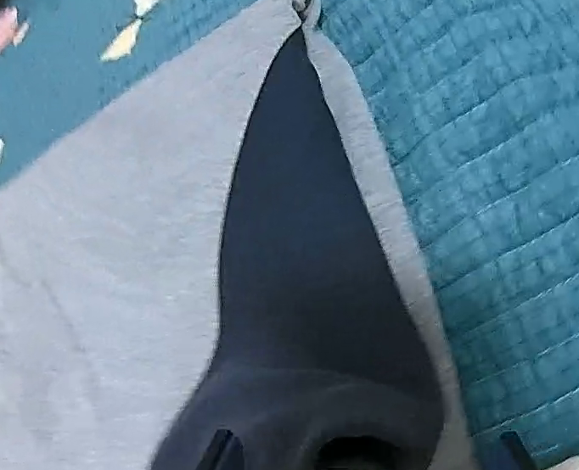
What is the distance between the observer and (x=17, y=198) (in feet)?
1.231

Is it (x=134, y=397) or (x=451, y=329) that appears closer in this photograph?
(x=451, y=329)

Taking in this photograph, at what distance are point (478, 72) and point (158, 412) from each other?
0.225 meters

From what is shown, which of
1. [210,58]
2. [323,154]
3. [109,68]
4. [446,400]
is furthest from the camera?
[109,68]

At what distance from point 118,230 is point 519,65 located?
22.9 centimetres

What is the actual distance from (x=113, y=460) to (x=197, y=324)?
10.3 cm

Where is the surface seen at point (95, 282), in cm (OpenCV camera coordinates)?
(-11.6, 2.5, 29.8)

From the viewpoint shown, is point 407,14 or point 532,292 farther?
point 407,14

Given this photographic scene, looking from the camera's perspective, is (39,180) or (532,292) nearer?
(532,292)

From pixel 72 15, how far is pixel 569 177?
16.70 inches

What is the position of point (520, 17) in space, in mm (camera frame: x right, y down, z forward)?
(100, -103, 207)

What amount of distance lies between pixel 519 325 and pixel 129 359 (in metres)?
0.198

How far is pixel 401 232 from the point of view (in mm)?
207

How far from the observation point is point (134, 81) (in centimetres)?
33.7

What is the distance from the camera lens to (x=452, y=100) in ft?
0.712

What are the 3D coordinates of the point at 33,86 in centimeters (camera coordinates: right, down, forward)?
(-23.4, -14.0, 42.5)

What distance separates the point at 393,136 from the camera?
0.227 m

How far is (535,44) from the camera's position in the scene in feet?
0.661

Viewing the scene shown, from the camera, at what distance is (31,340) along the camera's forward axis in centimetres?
33.1

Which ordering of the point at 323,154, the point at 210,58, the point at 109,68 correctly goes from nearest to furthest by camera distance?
the point at 323,154 < the point at 210,58 < the point at 109,68

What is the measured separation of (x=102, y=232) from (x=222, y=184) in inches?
3.67

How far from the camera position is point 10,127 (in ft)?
1.424

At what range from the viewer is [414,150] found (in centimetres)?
22.1
